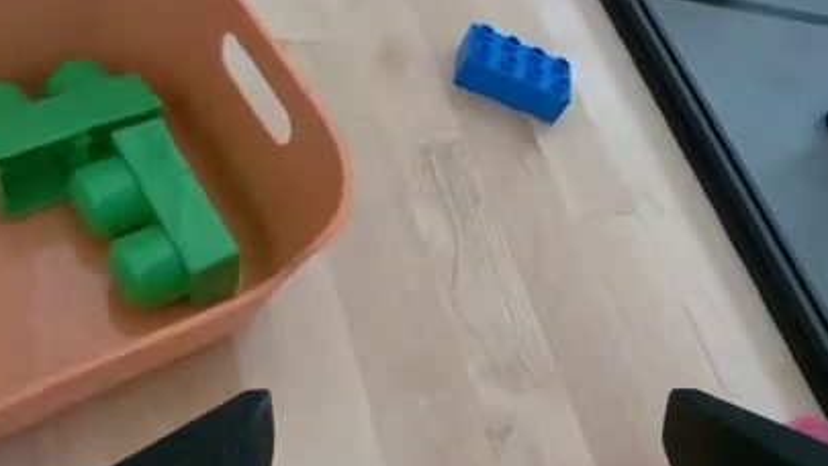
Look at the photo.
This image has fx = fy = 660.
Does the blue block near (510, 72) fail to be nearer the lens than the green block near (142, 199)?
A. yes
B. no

A

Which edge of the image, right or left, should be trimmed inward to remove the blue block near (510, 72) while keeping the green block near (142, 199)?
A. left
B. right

B

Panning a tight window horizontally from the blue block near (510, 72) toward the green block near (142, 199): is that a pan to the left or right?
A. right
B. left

B

